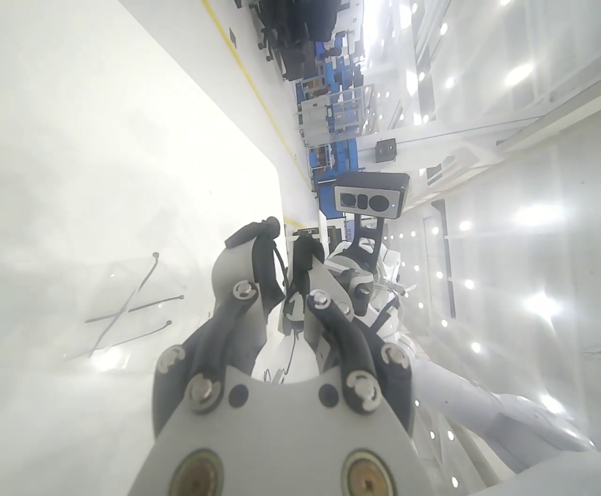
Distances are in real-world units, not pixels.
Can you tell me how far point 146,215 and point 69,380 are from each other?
0.161 meters

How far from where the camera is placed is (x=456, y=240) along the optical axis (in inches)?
209.40

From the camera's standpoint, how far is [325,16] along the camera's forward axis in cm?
274.2

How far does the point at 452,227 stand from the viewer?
214.17 inches

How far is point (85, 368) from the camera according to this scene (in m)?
0.173

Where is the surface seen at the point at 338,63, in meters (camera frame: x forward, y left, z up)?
(4.602, -1.079, 4.017)

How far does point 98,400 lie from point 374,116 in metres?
6.654

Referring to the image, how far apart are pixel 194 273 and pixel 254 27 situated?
3.645 metres

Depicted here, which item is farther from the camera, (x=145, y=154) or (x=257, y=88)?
(x=257, y=88)

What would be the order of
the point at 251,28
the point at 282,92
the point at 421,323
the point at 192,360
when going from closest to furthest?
1. the point at 192,360
2. the point at 251,28
3. the point at 282,92
4. the point at 421,323

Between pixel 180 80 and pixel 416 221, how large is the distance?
7428 mm

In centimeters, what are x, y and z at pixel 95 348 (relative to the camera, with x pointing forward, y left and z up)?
(18.1, 16.7, -8.8)

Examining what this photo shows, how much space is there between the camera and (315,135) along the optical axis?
5.111 meters

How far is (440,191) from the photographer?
549.9 cm

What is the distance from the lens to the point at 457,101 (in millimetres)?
4592

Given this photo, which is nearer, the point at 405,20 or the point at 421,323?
the point at 405,20

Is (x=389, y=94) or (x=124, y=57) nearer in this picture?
(x=124, y=57)

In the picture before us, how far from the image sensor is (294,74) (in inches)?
151.20

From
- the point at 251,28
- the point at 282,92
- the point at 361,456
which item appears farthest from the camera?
the point at 282,92

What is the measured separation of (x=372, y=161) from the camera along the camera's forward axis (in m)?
5.327

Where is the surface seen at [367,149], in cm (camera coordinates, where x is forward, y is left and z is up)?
(527.4, -198.3, 244.6)

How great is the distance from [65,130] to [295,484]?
0.273m

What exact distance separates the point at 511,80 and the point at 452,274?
4060 millimetres
